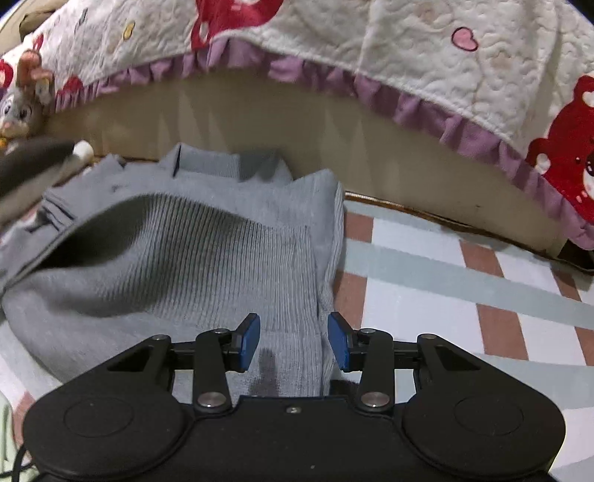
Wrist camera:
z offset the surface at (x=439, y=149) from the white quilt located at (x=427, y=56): 3 in
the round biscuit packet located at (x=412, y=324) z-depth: No round biscuit packet in this image
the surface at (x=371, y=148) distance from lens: 15 in
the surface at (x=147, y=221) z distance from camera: 9 in
